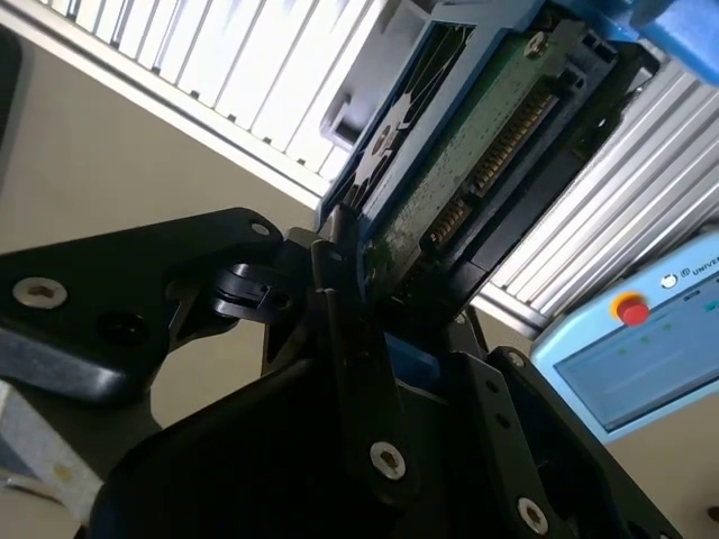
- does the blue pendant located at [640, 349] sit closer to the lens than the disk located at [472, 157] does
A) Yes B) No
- B
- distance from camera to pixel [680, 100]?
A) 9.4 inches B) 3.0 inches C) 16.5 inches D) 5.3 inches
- C
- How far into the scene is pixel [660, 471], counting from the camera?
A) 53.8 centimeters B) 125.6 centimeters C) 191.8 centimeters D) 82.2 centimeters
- C
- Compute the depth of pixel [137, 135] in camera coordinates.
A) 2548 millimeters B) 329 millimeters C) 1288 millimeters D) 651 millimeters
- C
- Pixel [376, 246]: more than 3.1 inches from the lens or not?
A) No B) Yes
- B
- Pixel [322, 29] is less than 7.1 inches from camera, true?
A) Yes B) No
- B
